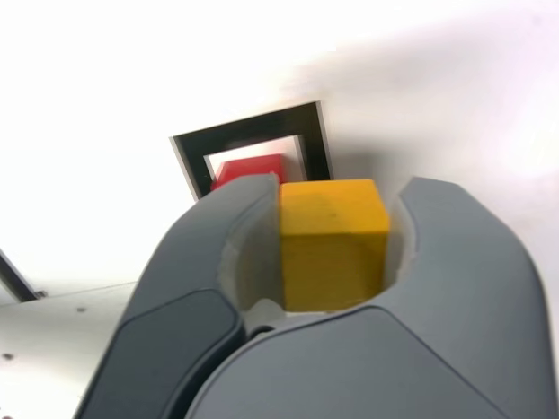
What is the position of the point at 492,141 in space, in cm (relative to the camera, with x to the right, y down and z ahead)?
(13.7, -4.4, 22.6)

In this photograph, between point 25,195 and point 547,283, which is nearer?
point 25,195

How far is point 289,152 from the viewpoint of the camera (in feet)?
0.76

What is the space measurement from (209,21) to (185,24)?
0.55 inches

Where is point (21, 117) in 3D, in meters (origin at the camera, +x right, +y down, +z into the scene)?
(-0.166, -0.059, 0.221)

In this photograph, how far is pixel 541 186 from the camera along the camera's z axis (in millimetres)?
242

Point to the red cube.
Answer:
(250, 169)

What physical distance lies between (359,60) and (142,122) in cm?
13.9

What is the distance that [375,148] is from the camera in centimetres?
23.0

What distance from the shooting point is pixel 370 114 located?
0.717 ft

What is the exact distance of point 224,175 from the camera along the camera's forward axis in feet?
0.73

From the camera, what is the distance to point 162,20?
0.634 ft

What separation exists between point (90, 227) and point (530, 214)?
32.6 centimetres

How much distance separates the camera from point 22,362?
0.34 meters

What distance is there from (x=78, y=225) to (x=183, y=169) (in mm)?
98

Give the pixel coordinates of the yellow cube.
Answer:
[333,240]

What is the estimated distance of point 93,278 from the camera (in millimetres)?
288

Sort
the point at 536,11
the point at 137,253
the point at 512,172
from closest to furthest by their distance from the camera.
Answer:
the point at 536,11, the point at 512,172, the point at 137,253

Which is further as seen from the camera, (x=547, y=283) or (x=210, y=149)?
(x=547, y=283)
